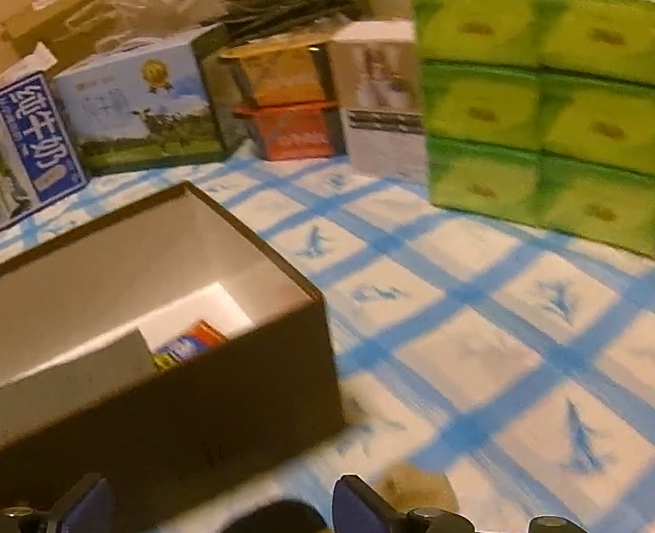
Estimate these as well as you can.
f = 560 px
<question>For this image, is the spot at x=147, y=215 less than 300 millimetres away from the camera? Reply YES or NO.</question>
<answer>NO</answer>
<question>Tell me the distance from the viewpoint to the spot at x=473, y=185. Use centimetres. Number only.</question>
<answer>59.2</answer>
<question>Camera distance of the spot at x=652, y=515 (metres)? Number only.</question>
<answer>0.284</answer>
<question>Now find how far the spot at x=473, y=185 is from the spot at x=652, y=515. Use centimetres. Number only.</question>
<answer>38.7</answer>
